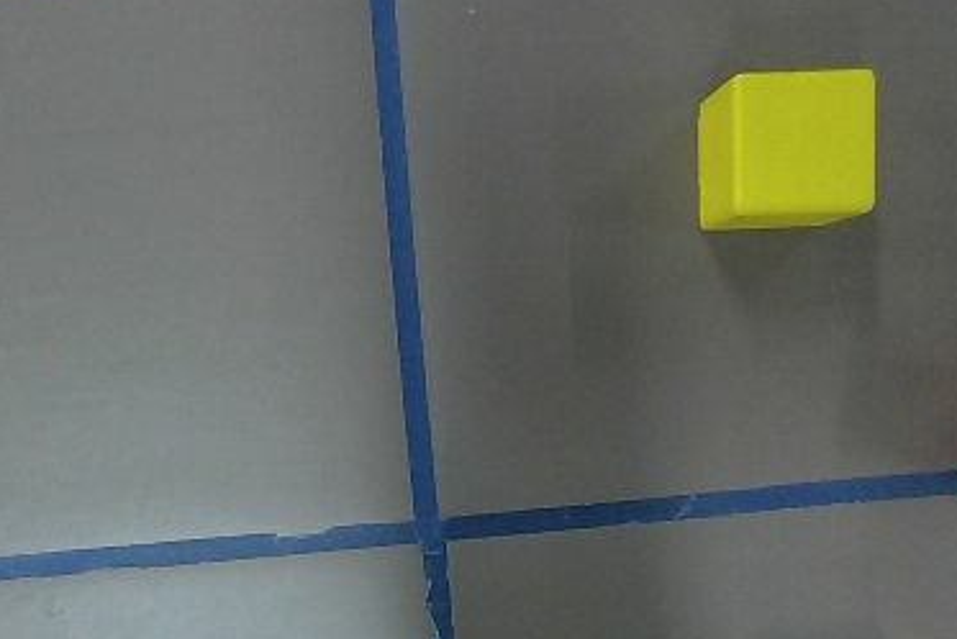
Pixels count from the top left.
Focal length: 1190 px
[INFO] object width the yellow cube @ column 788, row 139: 6.1 centimetres
